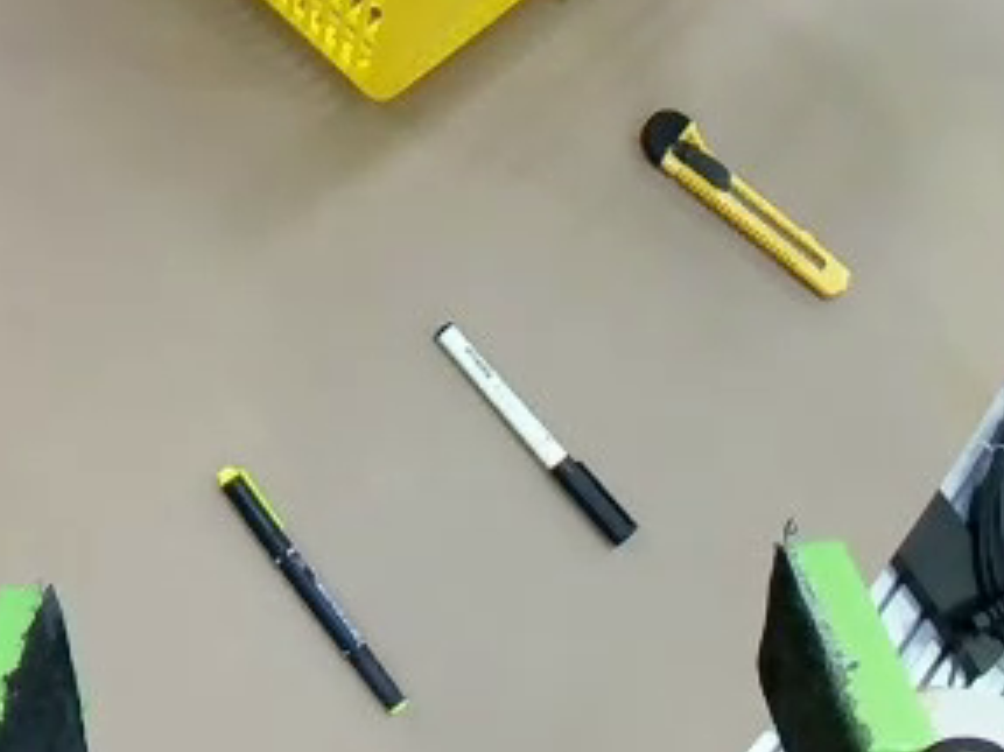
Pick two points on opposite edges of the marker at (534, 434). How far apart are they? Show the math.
Actual size ≈ 13.7 cm
Endpoints: (440, 328), (626, 537)
Size in the image = √((626 - 440)² + (537 - 328)²) = 280 px
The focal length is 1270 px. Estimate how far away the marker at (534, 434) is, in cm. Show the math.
Distance from the camera = focal length × actual size / size in the image = 1270 × 13.7 / 280 = 62.1 cm
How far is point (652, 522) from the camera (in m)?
0.597
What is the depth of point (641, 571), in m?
0.585
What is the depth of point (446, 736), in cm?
53.3
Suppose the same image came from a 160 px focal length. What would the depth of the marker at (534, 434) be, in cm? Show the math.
Distance from the camera = focal length × actual size / size in the image = 160 × 13.7 / 280 = 7.8 cm
